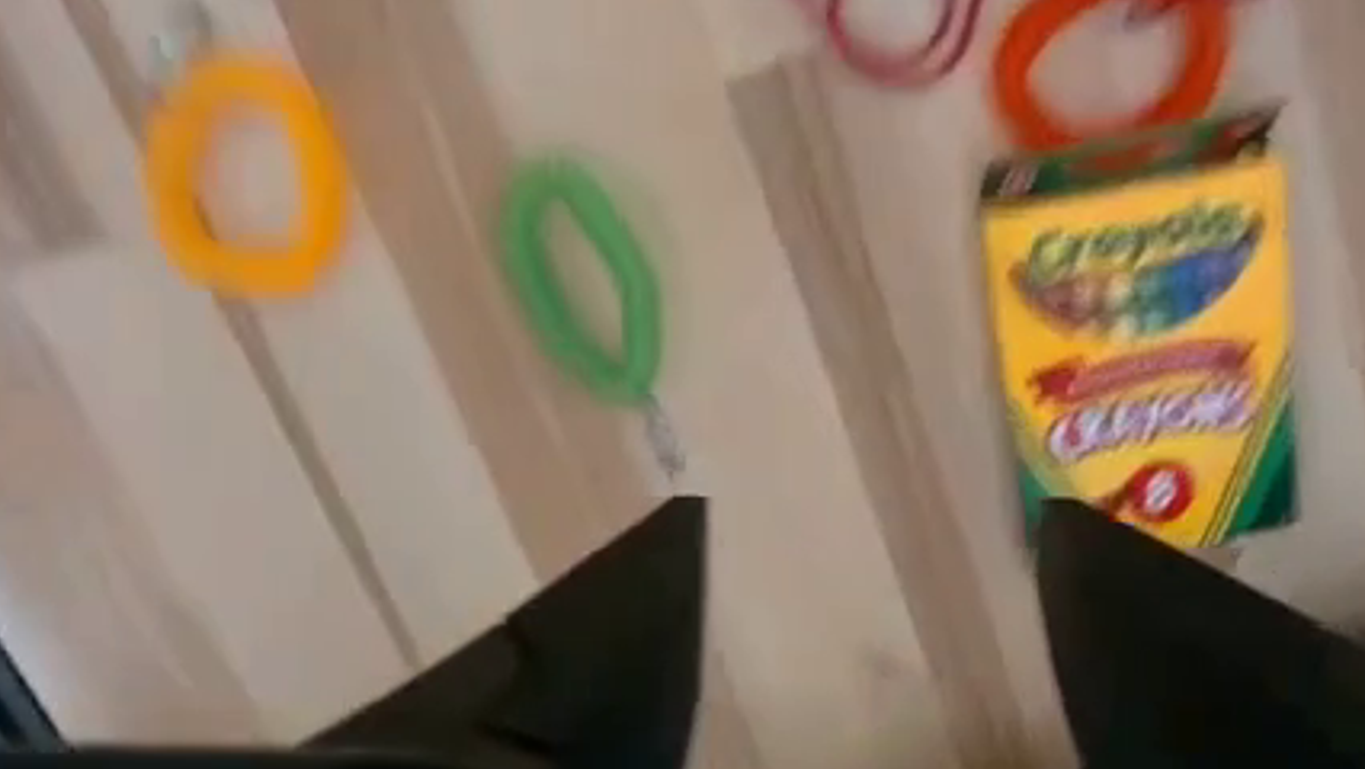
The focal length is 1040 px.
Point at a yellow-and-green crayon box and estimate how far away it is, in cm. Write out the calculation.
Location: (1135, 229)
Edges: (1002, 356), (1292, 322)
Size in pixels = sqrt((1292 - 1002)^2 + (356 - 322)^2) = 292 px
Actual size: about 7.1 cm
Distance from the camera = focal length * actual size / size in pixels = 1040 * 7.1 / 292 = 25.3 cm
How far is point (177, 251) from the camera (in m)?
0.245
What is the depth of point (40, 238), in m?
0.246
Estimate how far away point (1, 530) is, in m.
0.267
